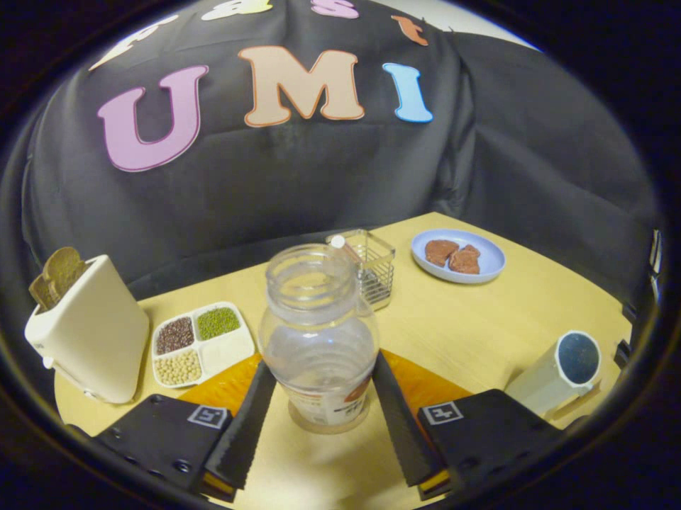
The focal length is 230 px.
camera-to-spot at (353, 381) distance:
10.1cm
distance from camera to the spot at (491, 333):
26.1cm
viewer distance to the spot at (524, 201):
67.5cm
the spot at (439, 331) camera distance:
27.4cm
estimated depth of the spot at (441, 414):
6.0cm
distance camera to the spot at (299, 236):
59.5cm
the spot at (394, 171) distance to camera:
64.2cm
